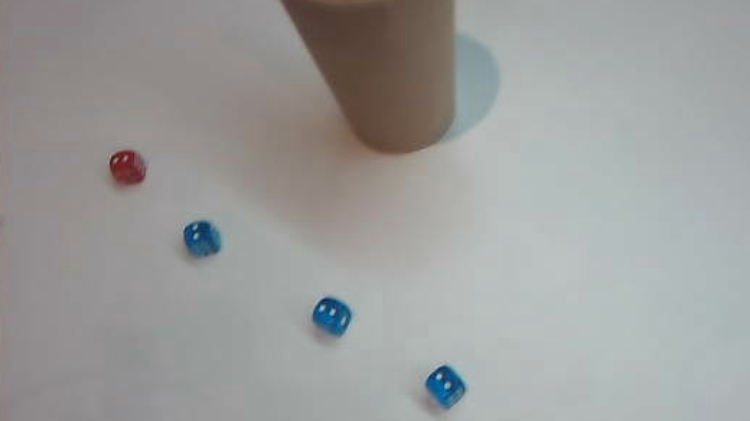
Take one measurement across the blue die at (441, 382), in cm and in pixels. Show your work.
Physical span: about 1.3 cm
Edges: (432, 373), (458, 399)
Span in the image = sqrt((458 - 432)^2 + (399 - 373)^2) = 37 px
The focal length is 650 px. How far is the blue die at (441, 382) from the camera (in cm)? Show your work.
Depth = focal length * physical span / span in the image = 650 * 1.3 / 37 = 22.8 cm
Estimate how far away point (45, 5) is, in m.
0.39
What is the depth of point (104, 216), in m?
0.31
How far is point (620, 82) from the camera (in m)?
0.32
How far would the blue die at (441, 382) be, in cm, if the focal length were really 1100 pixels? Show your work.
Depth = focal length * physical span / span in the image = 1100 * 1.3 / 37 = 38.6 cm
